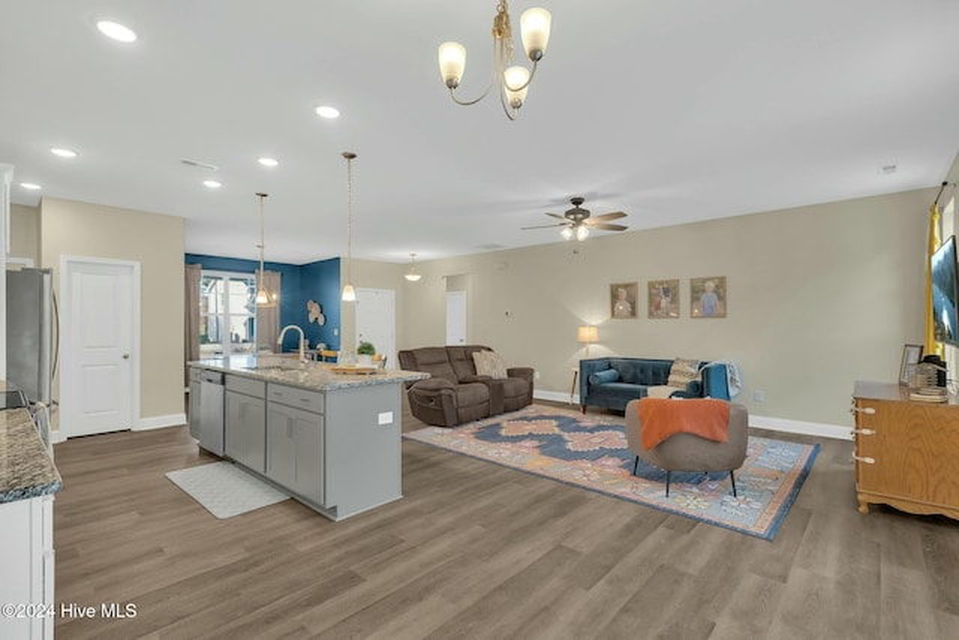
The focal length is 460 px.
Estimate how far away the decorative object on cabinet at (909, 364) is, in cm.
414.6
